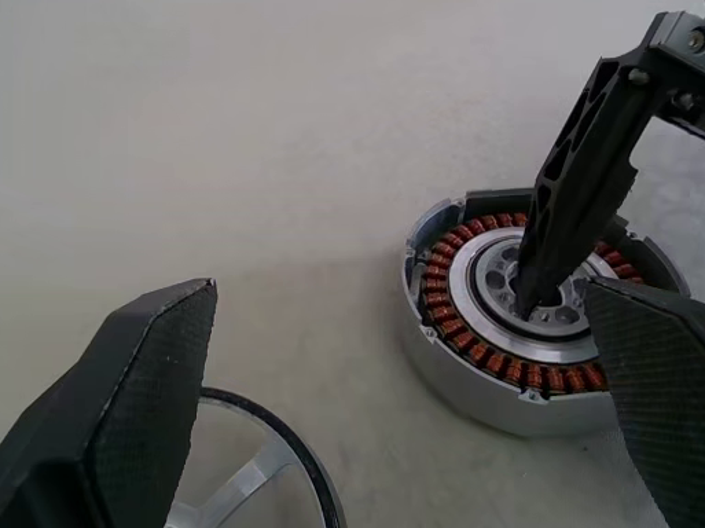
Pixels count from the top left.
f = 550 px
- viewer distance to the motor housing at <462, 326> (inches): 5
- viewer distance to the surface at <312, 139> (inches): 9
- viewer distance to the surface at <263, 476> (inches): 3
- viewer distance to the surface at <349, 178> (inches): 8
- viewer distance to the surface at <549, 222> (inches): 5
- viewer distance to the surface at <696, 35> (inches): 5
